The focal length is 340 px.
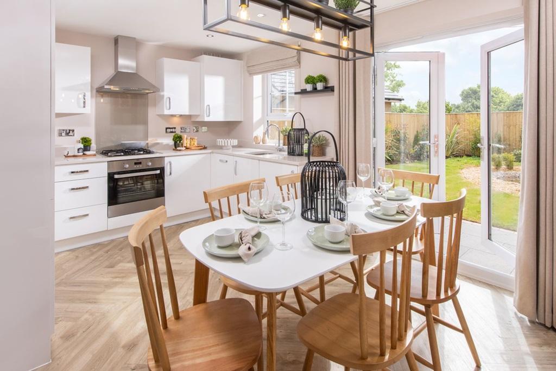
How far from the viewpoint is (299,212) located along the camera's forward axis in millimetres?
2000

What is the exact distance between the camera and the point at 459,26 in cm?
274

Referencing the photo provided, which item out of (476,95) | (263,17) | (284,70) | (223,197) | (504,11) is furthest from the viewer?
(476,95)

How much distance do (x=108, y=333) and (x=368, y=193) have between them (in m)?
1.95

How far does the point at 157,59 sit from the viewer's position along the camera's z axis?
459 cm

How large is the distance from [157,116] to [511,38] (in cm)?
407

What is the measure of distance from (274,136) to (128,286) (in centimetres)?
291

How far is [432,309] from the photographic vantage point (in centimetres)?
220

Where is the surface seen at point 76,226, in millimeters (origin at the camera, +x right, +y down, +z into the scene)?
(-2144, 441, 3574)

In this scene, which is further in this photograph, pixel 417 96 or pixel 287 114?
pixel 287 114

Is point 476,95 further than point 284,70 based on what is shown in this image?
Yes

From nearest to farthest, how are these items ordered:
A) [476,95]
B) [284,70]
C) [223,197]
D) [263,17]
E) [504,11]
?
[223,197]
[504,11]
[263,17]
[284,70]
[476,95]

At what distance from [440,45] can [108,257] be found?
5.83 meters

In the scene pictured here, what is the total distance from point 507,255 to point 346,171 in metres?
1.59

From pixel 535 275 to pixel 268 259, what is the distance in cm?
198

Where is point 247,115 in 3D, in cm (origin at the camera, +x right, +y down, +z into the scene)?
(-46, -106, 509)

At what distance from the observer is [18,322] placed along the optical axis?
1.70 meters

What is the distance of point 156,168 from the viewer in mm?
4156

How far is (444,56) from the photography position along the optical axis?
3387mm

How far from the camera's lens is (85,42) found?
400 centimetres

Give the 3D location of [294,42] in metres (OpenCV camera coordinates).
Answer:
(0.20, -1.76, 4.13)

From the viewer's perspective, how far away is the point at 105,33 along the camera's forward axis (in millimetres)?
3998

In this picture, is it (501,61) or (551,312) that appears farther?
(501,61)
